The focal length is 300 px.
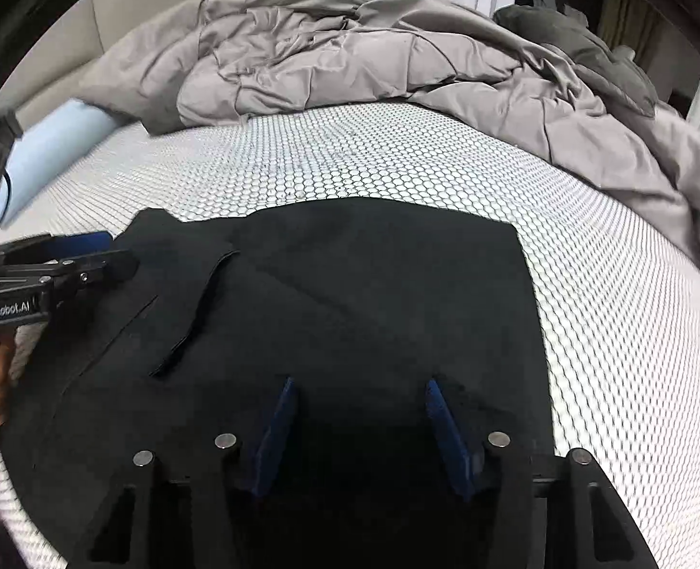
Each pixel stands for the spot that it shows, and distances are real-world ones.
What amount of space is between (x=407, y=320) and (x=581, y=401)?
5.22 inches

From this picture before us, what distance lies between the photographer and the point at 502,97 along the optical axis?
36.8cm

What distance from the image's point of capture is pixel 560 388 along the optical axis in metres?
0.144

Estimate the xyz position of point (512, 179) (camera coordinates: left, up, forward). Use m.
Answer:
(-0.188, 0.127, 0.294)

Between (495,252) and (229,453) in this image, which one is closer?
(229,453)

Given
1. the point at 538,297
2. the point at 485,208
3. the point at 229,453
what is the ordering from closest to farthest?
1. the point at 229,453
2. the point at 538,297
3. the point at 485,208

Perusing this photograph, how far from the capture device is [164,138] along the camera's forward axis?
1.355ft

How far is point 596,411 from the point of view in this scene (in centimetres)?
13.1

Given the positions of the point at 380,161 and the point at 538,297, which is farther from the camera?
the point at 380,161

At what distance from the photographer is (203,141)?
375 millimetres

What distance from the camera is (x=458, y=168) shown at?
30.1 cm

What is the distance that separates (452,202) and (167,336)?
0.260 m

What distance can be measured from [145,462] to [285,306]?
5.08 inches

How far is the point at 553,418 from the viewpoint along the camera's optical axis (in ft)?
0.432

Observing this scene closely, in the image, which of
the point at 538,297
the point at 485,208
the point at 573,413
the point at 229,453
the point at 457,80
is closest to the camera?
the point at 229,453

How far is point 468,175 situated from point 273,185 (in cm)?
20.7

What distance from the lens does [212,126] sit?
16.40 inches

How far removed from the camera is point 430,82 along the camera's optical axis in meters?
0.411

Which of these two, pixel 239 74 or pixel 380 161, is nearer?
pixel 380 161

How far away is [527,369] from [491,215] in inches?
6.13

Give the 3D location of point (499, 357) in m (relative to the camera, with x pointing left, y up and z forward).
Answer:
(-0.088, -0.042, 0.154)

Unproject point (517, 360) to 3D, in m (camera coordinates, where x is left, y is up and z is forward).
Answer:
(-0.101, -0.044, 0.153)

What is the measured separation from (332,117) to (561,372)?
43.7 cm
